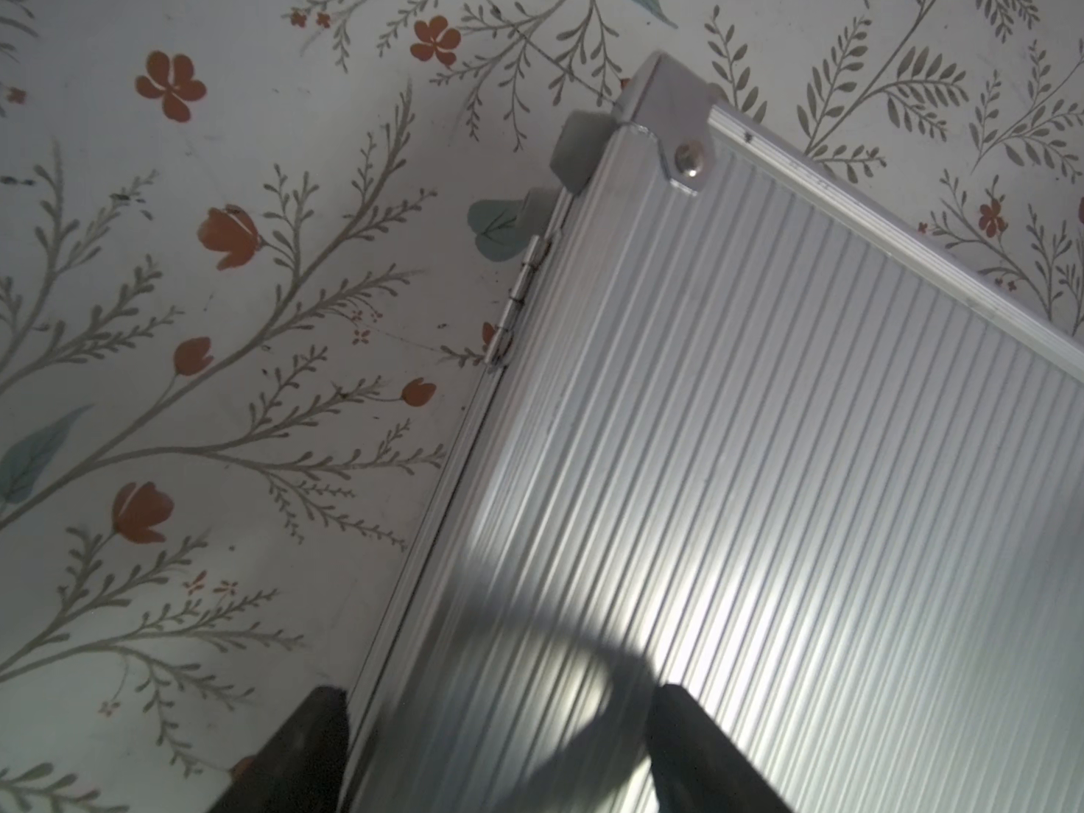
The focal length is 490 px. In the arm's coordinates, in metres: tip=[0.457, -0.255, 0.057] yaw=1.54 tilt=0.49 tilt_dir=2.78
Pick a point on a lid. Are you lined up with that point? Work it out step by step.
Lid: pixel (827, 529)
Going straight down, the gripper lands at: (514, 709)
Error right in the image ≈ 0.064 m
Error up in the image ≈ 0.031 m
Image right, in the arm's axes = (cos(yaw), sin(yaw)) = (cos(1.54), sin(1.54)) = (0.031, 1.000)
Image up, in the arm's axes = (-sin(yaw), cos(yaw)) = (-1.000, 0.031)
Move = error right × image right + error up × image up = 0.064 × (0.031, 1.000) + 0.031 × (-1.000, 0.031) = (-0.029, 0.065) m
Target = tip + move = (0.457, -0.255) + (-0.029, 0.065) = (0.428, -0.190) m
Length of the move = √((-0.029)² + 0.065²) = 0.071 m
Lined up (within 0.02 m)? 0.071 ≥ 0.02, so no
